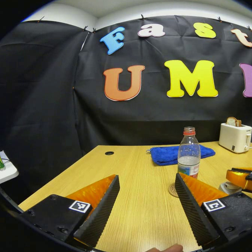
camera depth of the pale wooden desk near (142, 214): 0.21 meters
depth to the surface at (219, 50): 0.50 meters
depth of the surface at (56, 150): 0.69 meters
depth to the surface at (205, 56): 0.55 meters
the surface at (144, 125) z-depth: 0.73 meters
